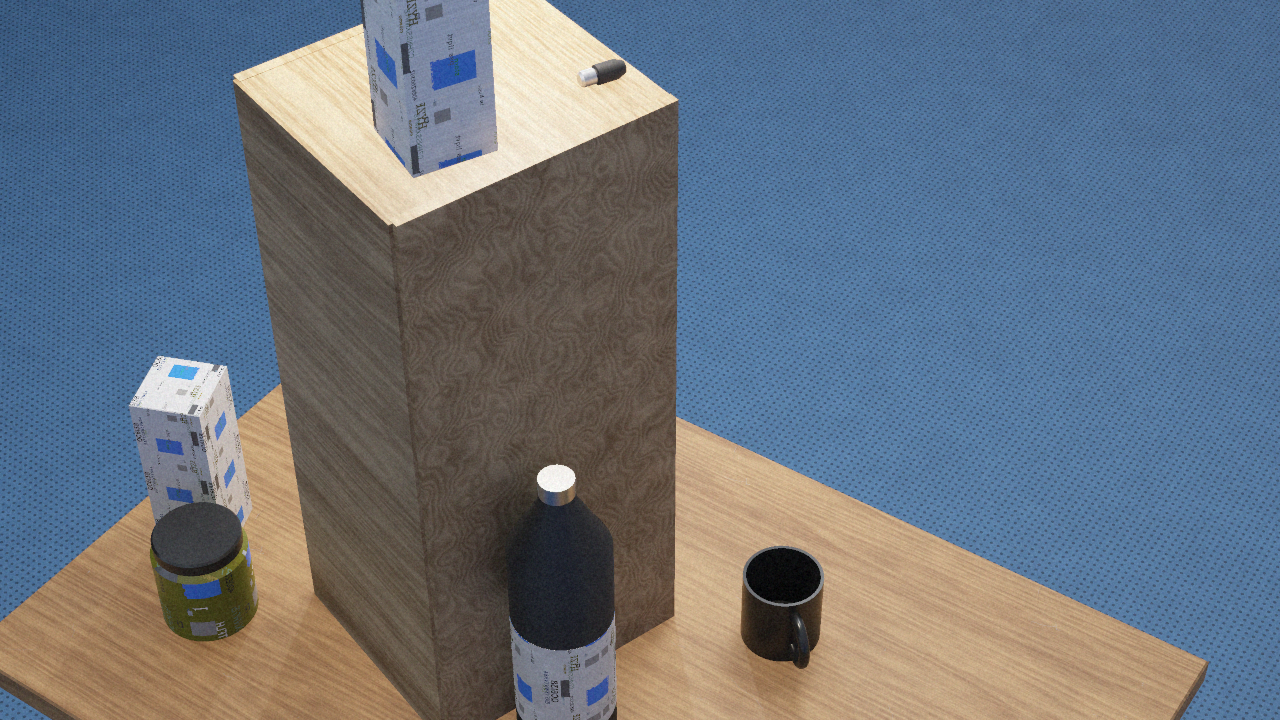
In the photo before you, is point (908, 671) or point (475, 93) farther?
point (908, 671)

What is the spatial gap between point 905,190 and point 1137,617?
93.6 cm

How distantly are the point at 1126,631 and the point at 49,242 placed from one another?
2.027 m

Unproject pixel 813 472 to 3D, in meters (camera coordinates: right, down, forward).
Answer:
(0.242, 0.157, 3.016)

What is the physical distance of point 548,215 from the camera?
1.589m

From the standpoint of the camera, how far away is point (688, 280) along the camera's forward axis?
332.6cm

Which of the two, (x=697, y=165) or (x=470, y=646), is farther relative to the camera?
(x=697, y=165)

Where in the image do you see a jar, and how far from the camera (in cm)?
[203, 571], 191.5 cm

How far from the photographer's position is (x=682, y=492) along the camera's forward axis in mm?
2116

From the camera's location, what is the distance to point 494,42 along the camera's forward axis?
1.666 meters

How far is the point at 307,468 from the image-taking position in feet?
6.164

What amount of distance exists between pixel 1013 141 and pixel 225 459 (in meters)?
1.927

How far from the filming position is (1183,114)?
11.945 ft

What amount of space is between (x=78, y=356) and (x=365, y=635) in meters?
1.412

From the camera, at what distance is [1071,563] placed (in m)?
2.887

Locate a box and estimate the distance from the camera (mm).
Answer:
[189,437], 1948 mm

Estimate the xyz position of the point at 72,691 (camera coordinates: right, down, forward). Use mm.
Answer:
(-509, 297, 1936)

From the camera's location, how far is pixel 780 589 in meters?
1.996

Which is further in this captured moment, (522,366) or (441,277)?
(522,366)
